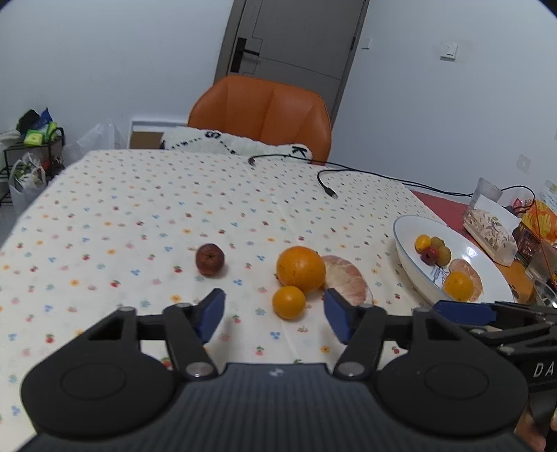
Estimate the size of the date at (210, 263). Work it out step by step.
Actual size ≈ 2.9 cm
Opposite edges: (210, 243), (210, 277)
Apparent size = 277 - 243 = 34 px
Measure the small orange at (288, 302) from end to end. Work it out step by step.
Actual size ≈ 2.6 cm
Opposite edges: (280, 317), (297, 288)
Apparent size = sqrt((297 - 280)^2 + (317 - 288)^2) = 34 px
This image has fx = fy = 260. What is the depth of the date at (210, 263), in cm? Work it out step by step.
Distance = focal length * actual size / apparent size = 260 * 2.9 / 34 = 22.2 cm
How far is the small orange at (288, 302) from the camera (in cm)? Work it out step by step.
Distance = focal length * actual size / apparent size = 260 * 2.6 / 34 = 19.9 cm
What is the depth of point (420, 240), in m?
0.32
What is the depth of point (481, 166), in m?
0.75
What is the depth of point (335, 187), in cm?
46.4
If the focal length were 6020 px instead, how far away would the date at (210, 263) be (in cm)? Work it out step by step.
Distance = focal length * actual size / apparent size = 6020 * 2.9 / 34 = 513.5 cm
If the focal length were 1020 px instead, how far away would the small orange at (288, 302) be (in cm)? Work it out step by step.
Distance = focal length * actual size / apparent size = 1020 * 2.6 / 34 = 78.0 cm
